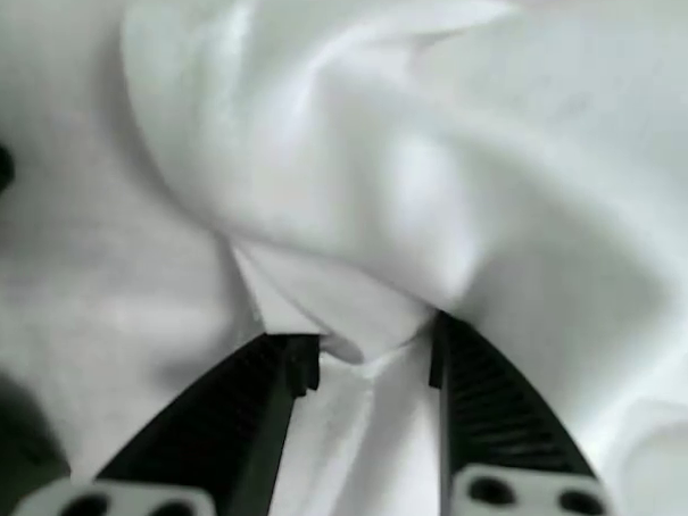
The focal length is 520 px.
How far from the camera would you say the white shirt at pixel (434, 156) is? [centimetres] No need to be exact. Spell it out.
Eleven centimetres
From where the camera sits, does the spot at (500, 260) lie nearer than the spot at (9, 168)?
No
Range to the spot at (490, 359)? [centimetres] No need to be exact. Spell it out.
Eleven centimetres
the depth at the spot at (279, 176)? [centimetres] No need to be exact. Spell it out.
Eleven centimetres
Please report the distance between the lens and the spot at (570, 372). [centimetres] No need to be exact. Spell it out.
Thirteen centimetres
